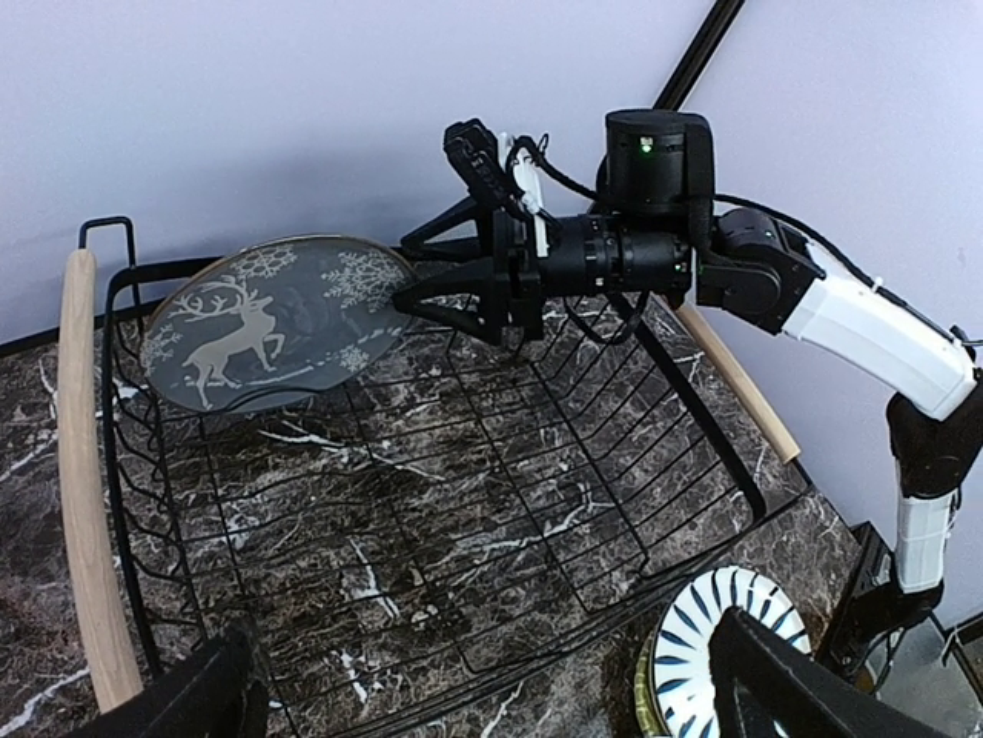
Identify whether the plate at column 284, row 319 is left or right of the gripper in the image.
Left
How far forward must the end effector still travel before its fingertips come level with the plate at column 284, row 319? Use inches.
11.0 inches
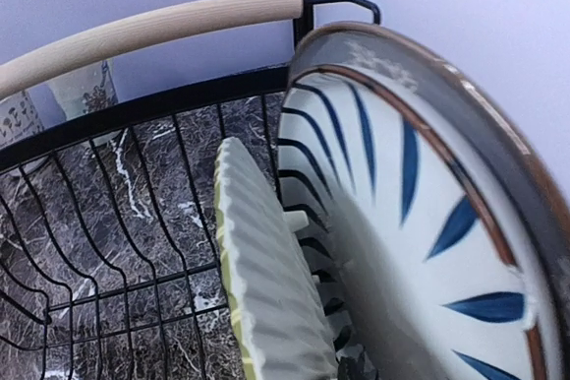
Identify whether the plate at column 428, row 167 is left or right of the gripper in the image.
Right
How far forward must the end effector still travel before its fingertips come level with the plate at column 428, row 167? Use inches.
0.6 inches
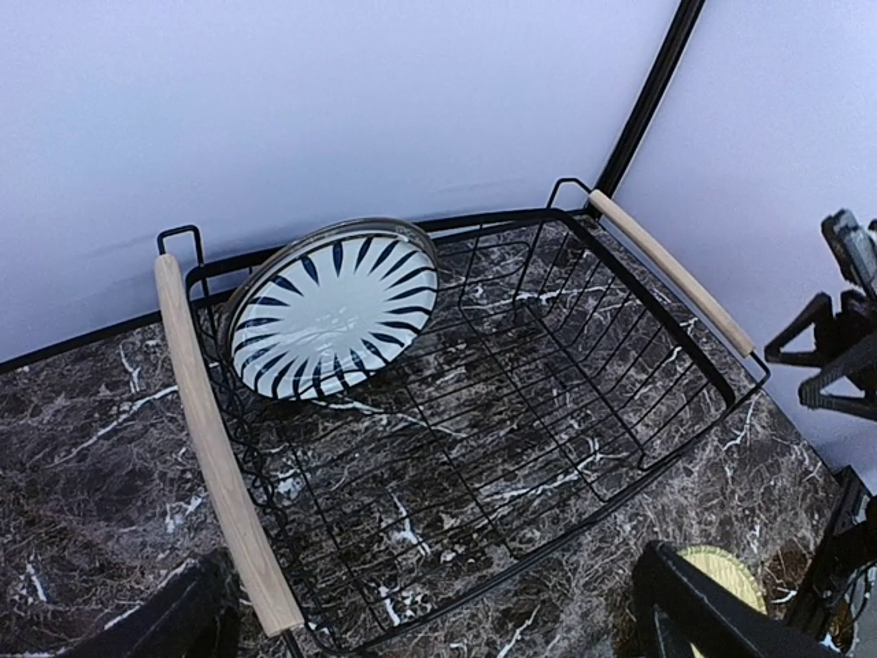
Identify whether the wooden handle at column 278, row 613 is left or right of the gripper in the image.
Left
How far forward must the end effector still travel before its fingertips come level with the wooden handle at column 278, row 613? Use inches.
1.6 inches
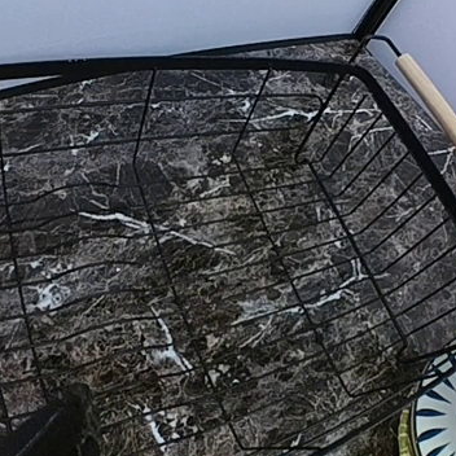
Identify whether the wooden handle at column 447, row 118 is left or right of the gripper in the image.
Right
How far forward must the end effector still travel before its fingertips come level with the plate at column 441, row 419? Use inches.
7.4 inches
